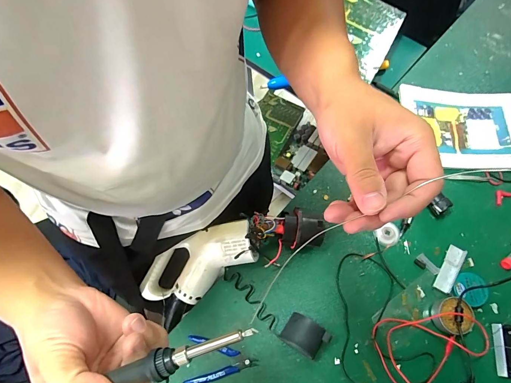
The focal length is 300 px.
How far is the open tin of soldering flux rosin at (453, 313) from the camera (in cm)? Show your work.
Endpoints: (431, 315), (474, 315)
True size ≈ 7.6 cm
Apparent size = 474 - 431 = 43 px
Depth = focal length × true size / apparent size = 300 × 7.6 / 43 = 53.0 cm
